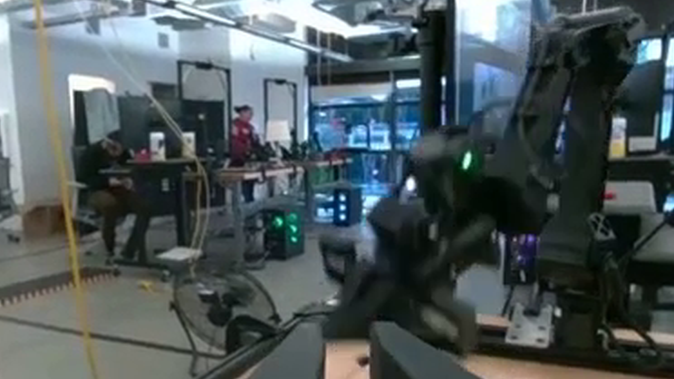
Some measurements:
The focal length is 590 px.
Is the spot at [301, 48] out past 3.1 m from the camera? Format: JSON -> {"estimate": true}
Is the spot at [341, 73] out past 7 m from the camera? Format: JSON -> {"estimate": false}
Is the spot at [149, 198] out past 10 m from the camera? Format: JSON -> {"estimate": false}
